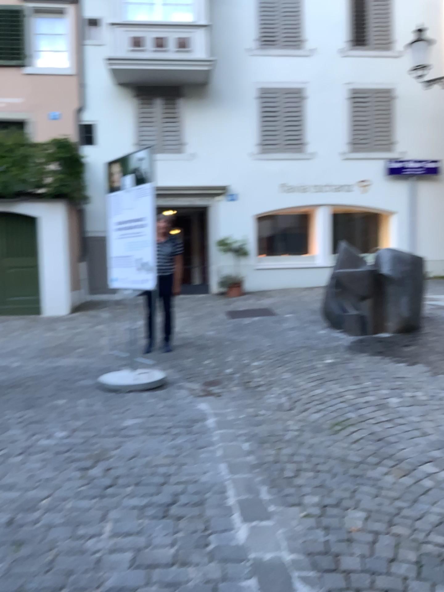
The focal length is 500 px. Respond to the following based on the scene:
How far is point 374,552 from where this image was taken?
2.12 meters

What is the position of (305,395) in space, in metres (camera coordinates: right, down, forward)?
(0.73, 0.92, 4.35)

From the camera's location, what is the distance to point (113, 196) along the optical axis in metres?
4.91

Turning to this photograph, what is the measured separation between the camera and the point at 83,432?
363 centimetres

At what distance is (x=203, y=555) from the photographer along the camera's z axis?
214 centimetres

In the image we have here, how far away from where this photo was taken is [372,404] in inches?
157

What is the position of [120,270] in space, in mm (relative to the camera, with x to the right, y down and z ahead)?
(-995, -187, 4926)

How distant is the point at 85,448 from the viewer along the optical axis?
3.33 meters

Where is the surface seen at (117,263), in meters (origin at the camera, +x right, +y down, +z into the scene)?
(-1.02, -0.26, 4.92)

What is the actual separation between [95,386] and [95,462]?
71.3 inches

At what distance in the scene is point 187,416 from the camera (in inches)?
156

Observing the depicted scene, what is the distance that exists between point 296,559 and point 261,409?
6.50 ft

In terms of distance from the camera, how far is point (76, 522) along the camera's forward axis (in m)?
2.42

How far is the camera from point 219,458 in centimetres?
316

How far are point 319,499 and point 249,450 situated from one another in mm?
741

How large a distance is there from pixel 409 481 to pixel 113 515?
1597 mm
